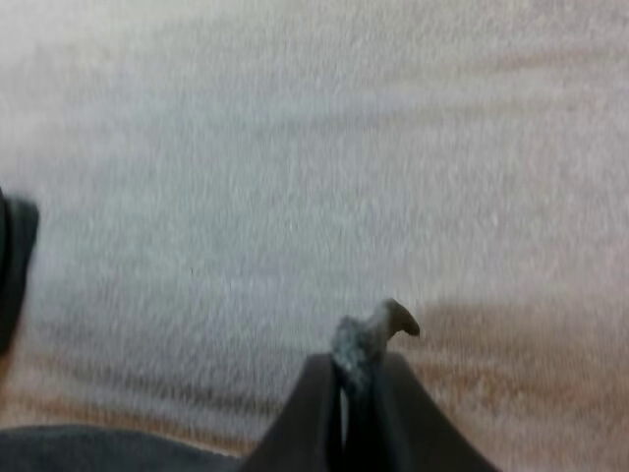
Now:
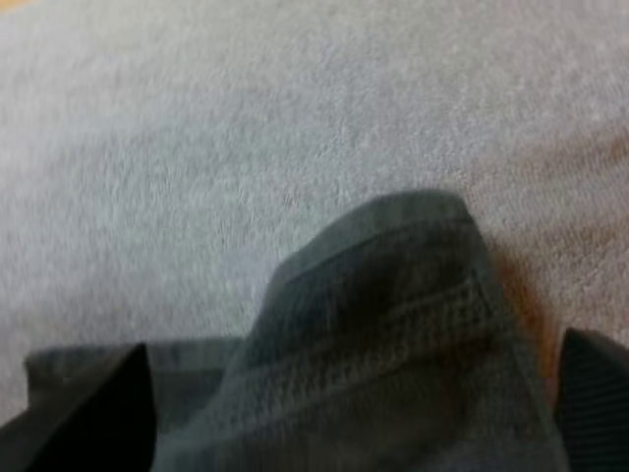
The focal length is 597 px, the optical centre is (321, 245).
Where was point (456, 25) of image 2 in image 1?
out of view
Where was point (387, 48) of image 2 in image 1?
out of view
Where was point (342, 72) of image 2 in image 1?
out of view
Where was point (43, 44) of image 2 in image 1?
out of view
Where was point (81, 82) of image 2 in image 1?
out of view
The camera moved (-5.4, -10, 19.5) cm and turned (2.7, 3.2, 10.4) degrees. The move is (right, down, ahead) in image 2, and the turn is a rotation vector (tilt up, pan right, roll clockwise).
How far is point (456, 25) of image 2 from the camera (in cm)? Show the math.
Same point in image 1: out of view, so can't triangulate
Estimated depth ≈ 32.6 cm
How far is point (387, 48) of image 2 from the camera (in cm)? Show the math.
Same point in image 1: out of view, so can't triangulate
Estimated depth ≈ 33.6 cm
